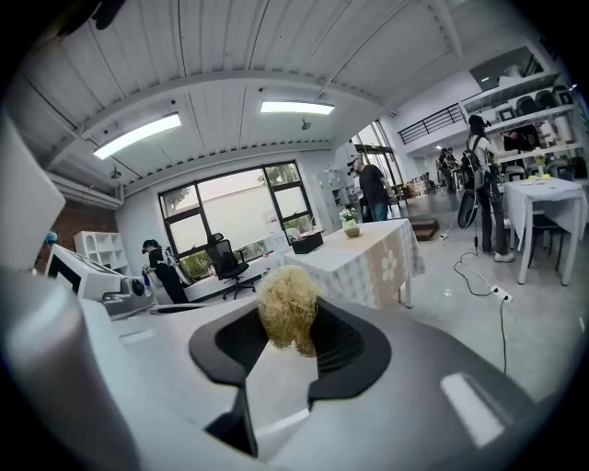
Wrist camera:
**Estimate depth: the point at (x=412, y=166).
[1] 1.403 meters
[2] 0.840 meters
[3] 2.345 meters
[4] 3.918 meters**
[4]

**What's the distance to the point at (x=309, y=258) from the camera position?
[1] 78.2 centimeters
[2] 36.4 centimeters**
[1]

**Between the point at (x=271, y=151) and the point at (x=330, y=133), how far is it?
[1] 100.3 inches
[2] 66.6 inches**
[2]

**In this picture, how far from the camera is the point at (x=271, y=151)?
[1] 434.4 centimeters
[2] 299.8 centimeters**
[2]

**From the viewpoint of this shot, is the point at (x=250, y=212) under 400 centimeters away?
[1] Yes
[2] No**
[1]

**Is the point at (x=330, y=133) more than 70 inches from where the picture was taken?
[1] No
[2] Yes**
[2]

